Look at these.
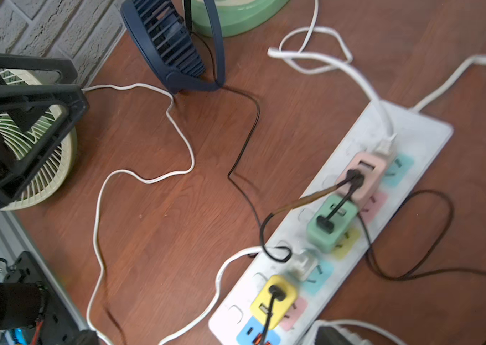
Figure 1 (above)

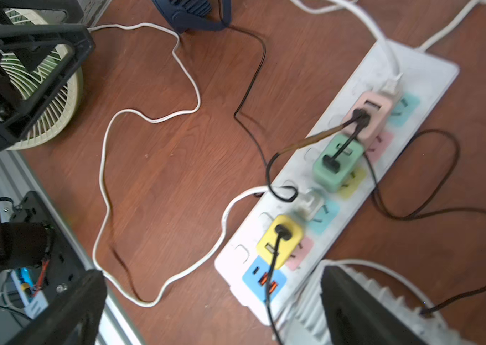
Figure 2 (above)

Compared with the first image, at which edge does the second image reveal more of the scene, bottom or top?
bottom
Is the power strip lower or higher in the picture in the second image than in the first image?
higher
